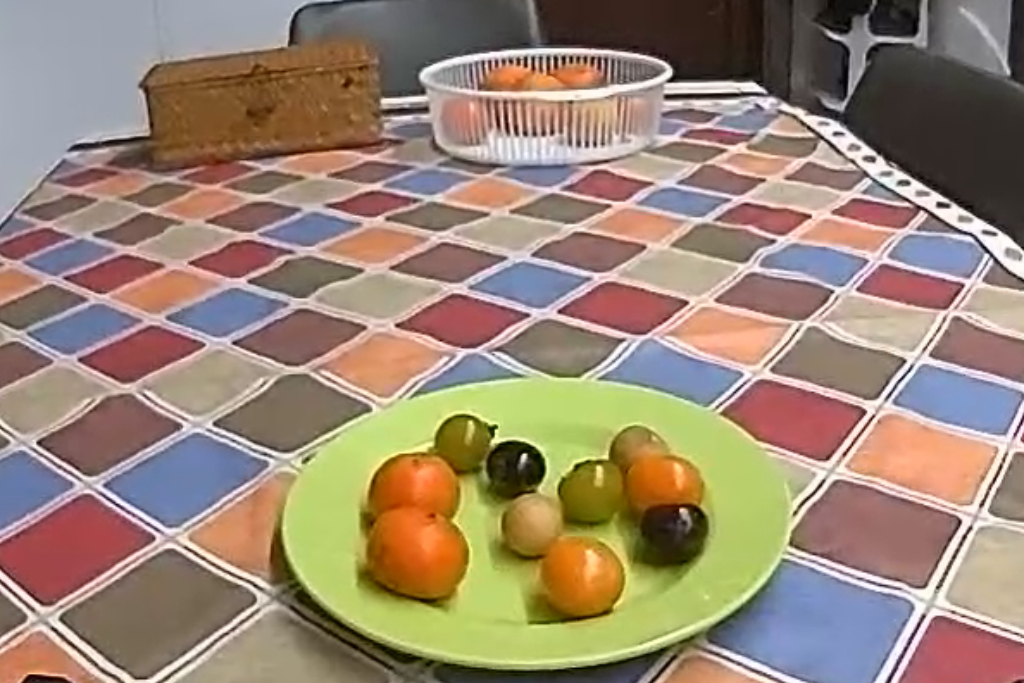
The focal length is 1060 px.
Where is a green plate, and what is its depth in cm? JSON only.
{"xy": [497, 625], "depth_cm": 40.0}
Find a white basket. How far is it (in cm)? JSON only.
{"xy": [602, 118], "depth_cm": 101.4}
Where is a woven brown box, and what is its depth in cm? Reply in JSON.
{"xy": [295, 95], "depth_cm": 107.8}
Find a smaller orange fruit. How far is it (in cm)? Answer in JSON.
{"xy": [583, 578], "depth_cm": 40.4}
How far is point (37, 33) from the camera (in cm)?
191.3
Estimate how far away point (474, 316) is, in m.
0.690
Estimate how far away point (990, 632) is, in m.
0.398
